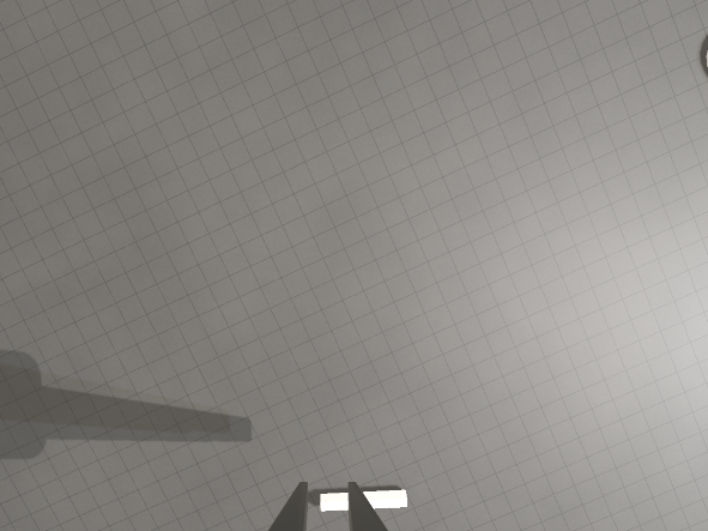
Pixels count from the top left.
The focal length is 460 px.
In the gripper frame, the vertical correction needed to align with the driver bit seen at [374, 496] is 2.1 centimeters down.
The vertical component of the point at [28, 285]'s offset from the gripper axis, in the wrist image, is 5.6 centimeters up.
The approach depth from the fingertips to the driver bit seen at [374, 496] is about 3.3 centimeters.
